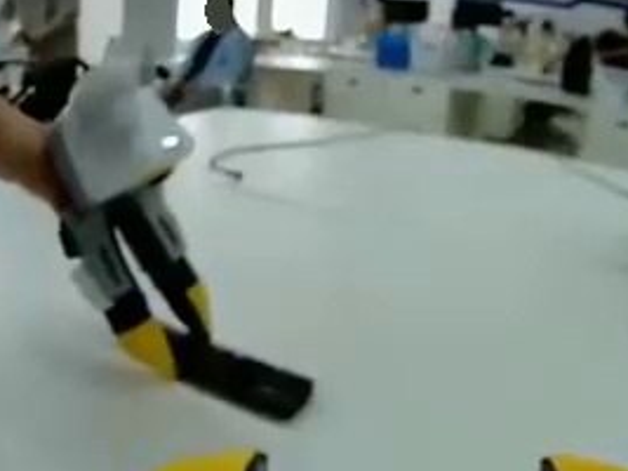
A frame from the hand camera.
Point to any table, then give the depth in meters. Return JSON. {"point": [488, 316], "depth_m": 0.4}
